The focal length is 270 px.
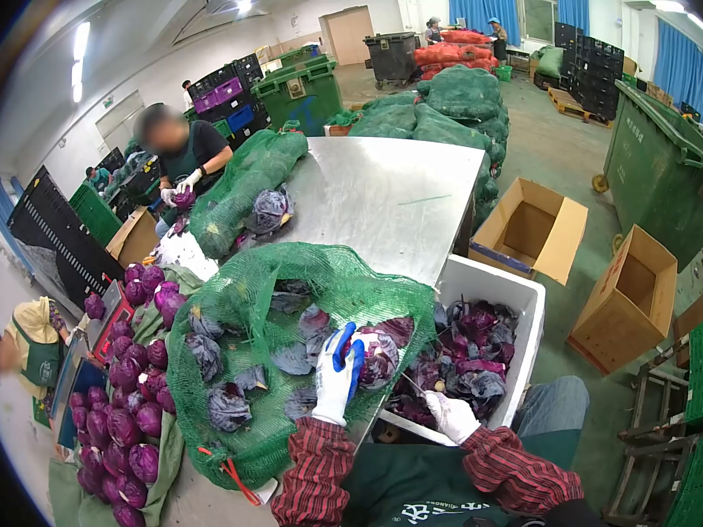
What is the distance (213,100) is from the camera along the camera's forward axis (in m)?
2.665

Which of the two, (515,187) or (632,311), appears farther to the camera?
(515,187)

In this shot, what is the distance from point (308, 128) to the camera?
2.300 m

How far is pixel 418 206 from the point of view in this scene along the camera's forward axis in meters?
0.776

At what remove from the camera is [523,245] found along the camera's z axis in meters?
1.580

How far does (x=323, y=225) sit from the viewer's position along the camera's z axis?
0.829 meters

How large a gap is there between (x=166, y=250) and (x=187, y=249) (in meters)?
0.191

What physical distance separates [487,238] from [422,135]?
26.92 inches

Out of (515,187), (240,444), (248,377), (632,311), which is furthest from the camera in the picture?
(515,187)

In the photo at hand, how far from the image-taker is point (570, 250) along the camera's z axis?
83.7 centimetres

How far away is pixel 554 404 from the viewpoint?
38.7cm

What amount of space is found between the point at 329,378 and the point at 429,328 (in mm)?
249

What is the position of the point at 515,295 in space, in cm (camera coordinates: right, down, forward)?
(58.1, 10.9, 83.2)

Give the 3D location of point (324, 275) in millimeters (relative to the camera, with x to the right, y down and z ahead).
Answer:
(-60, 25, 589)

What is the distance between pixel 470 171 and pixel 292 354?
2.690 ft

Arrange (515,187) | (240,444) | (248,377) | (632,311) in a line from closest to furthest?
(240,444) < (248,377) < (632,311) < (515,187)

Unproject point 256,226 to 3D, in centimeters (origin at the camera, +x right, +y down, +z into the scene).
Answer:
(-30.9, -12.0, 82.9)

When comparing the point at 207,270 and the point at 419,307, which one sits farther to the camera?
the point at 207,270

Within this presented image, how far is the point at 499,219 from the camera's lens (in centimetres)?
111.0

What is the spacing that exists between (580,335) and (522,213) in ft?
2.567

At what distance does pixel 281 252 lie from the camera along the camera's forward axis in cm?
58.7

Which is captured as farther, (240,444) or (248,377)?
(248,377)

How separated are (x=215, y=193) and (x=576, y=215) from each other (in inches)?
67.10
